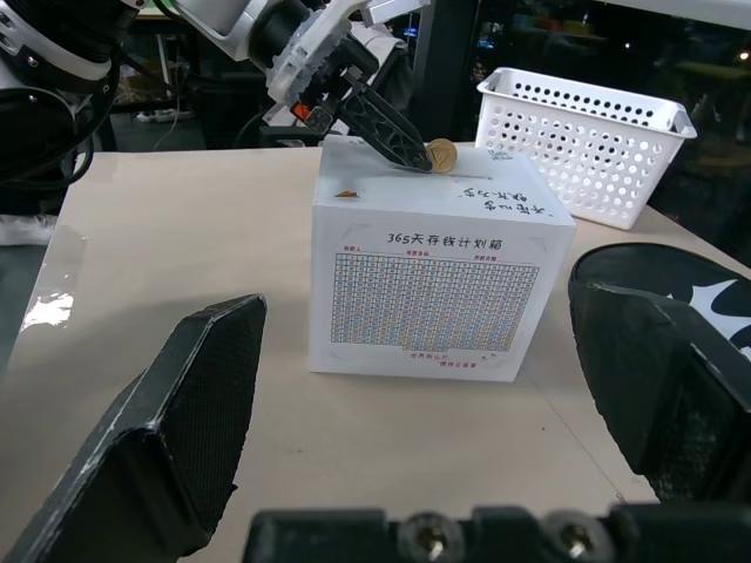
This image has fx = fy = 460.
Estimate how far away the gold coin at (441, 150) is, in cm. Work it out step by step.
Real size: about 2.3 cm
Edge pixels: (438, 138), (448, 171)
Size in pixels = sqrt((448 - 438)^2 + (171 - 138)^2) = 34 px
Distance = focal length * real size / size in pixels = 460 * 2.3 / 34 = 31.1 cm
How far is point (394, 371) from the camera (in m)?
0.34
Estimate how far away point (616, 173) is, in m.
0.54
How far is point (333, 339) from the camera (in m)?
0.32
